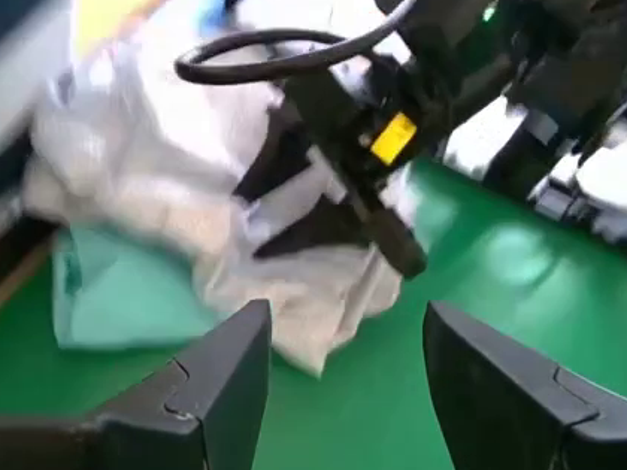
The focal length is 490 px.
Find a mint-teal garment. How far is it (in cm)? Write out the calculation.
Position in the image: (127, 306)
Opposite edges: (54, 287), (191, 287)
Apparent size = 191 - 54 = 137 px
True size: about 9.7 cm
Distance = focal length * true size / apparent size = 490 * 9.7 / 137 = 34.7 cm
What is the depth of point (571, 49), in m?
0.283
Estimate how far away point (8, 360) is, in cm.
32.1
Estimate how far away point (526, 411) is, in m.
0.065
